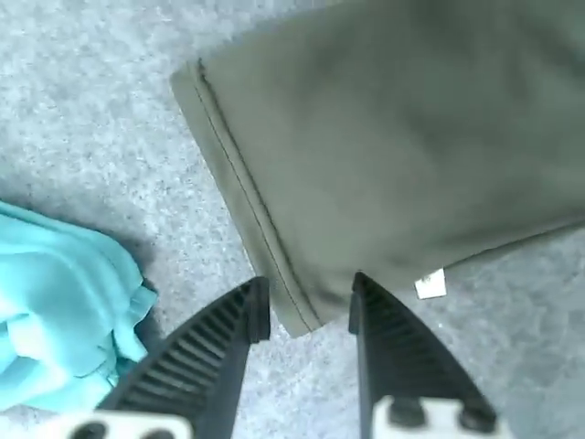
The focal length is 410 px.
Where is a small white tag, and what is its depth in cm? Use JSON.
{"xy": [430, 285], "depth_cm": 23.5}
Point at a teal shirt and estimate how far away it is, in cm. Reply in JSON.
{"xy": [55, 302], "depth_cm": 19.5}
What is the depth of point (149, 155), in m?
0.24
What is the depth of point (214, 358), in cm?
9.6
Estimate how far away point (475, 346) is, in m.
0.24
